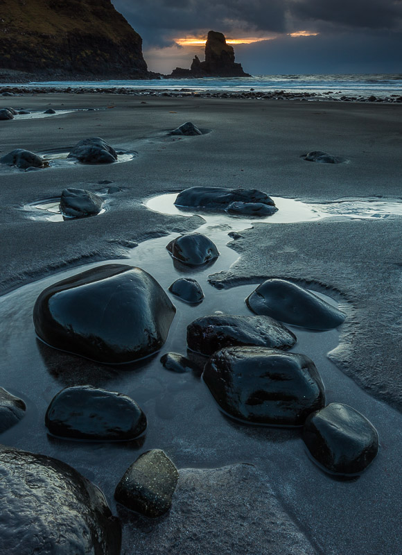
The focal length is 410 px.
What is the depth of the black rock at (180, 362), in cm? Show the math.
Endpoints: (160, 358), (195, 367)
Real size ≈ 14.2 cm
Apparent size = √((195 - 160)² + (367 - 358)²) = 36 px
Depth = focal length × real size / apparent size = 410 × 14.2 / 36 = 161.7 cm
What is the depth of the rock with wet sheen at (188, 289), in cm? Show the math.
Endpoints: (173, 281), (203, 299)
Real size ≈ 17.4 cm
Apparent size = √((203 - 173)² + (299 - 281)²) = 35 px
Depth = focal length × real size / apparent size = 410 × 17.4 / 35 = 203.8 cm
